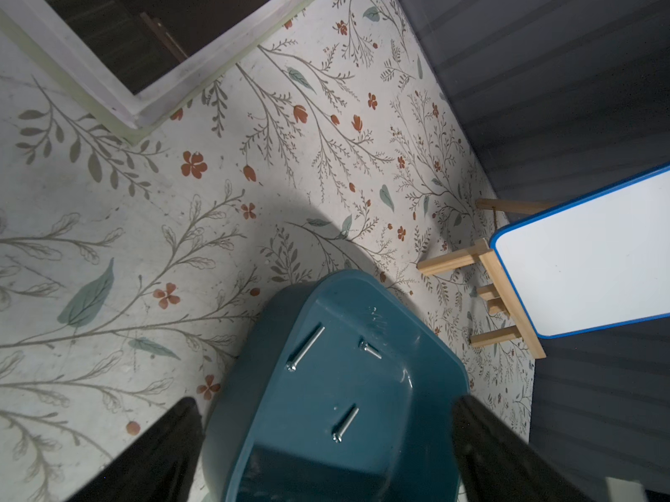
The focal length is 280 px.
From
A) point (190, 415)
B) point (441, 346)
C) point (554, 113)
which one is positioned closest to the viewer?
point (190, 415)

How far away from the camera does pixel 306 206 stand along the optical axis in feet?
0.785

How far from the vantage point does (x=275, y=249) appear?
0.709ft

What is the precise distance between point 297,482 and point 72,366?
172mm

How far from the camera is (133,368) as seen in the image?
5.95 inches

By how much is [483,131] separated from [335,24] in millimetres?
349

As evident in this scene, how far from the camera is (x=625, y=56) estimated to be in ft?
1.177

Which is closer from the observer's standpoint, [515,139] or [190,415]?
[190,415]

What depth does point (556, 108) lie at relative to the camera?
0.434 m

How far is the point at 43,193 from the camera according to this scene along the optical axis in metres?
0.129

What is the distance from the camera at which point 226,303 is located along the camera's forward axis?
0.188 m

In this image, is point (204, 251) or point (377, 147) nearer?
point (204, 251)

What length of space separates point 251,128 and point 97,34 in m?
0.100

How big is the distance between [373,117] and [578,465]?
76.6cm

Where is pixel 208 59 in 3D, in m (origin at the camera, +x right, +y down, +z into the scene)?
(-0.066, -0.094, 0.145)

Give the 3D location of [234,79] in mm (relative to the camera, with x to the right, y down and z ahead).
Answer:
(-72, -115, 199)

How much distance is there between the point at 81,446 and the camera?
135 mm

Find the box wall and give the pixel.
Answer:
(235, 390)
